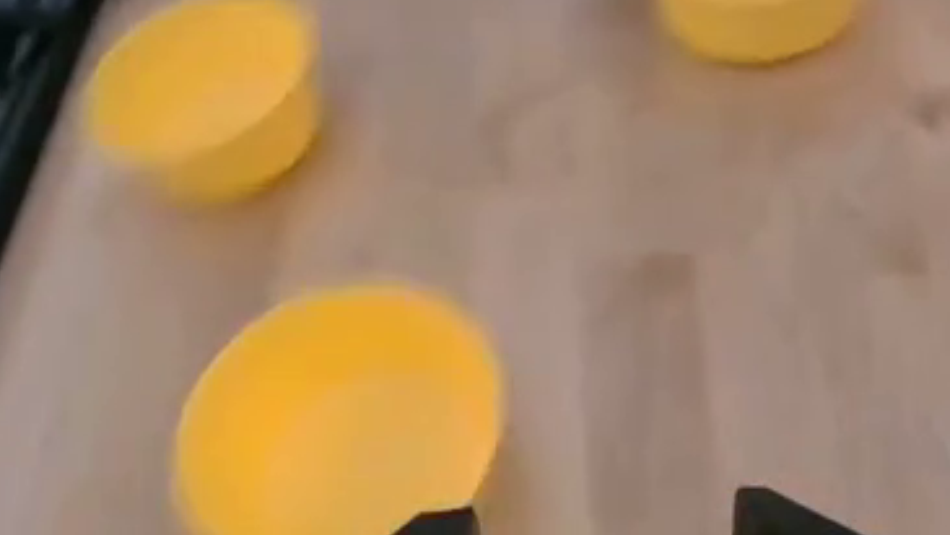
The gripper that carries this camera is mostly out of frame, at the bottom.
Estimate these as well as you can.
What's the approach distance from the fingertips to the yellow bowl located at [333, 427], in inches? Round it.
Still 8 inches.
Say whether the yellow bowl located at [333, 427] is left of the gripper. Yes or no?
yes
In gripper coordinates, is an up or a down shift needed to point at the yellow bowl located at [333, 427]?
Move down.
